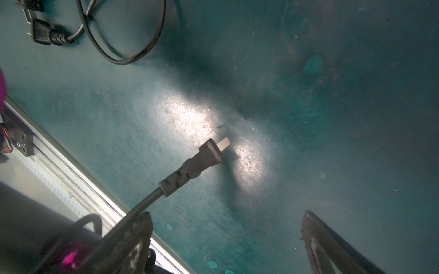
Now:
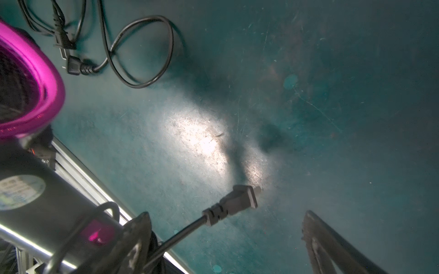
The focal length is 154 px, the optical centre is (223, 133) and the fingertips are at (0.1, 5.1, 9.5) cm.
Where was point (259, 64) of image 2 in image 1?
[275, 40]
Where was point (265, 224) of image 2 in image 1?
[267, 226]
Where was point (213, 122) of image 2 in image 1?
[214, 110]
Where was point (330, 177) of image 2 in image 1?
[348, 181]
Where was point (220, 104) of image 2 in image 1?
[222, 89]
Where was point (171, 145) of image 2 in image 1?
[164, 134]
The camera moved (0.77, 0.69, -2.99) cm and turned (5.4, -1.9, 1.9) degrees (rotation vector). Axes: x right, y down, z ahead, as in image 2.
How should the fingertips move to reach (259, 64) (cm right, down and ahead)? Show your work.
Match in image 1: (275, 40)
Lens distortion: small
With the camera's turn undone = (275, 40) rotated by (-5.4, 1.9, -1.9) degrees = (275, 56)
Shift in x = 275 − 259 = 16 px
Pixels from centre = 275 − 223 = 52 px
Depth = (focal length × move right − pixels from centre × move ahead) ÷ shift = (154 × 0.77 − 52 × (-2.99)) ÷ 16 = (118.58 − (-155.48)) ÷ 16 = 274.06 ÷ 16 = 17.1 cm
Right of the camera ≈ 3.9 cm
Down from the camera ≈ -7.2 cm
Offset = (right, down, depth) − fingertips = (3.9, -7.2, 17.1) − (0.1, 5.1, 9.5) = (3.8, -12.3, 7.6) cm
Between the fingers? no
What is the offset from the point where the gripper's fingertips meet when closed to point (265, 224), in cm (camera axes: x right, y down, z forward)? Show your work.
Match in image 1: (267, 226)
Lens distortion: small
With the camera's turn undone = (267, 226) rotated by (-5.4, 1.9, -1.9) degrees = (279, 246)
Shift in y = 246 − 224 = 22 px
Pixels from centre = 246 − 133 = 113 px
Depth = (focal length × move down − pixels from centre × move ahead) ÷ shift = (154 × 0.69 − 113 × (-2.99)) ÷ 22 = (106.26 − (-337.87)) ÷ 22 = 444.13 ÷ 22 = 20.2 cm
Right of the camera ≈ 5.5 cm
Down from the camera ≈ 11.1 cm
Offset = (right, down, depth) − fingertips = (5.5, 11.1, 20.2) − (0.1, 5.1, 9.5) = (5.4, 6.0, 10.7) cm
Between the fingers? no
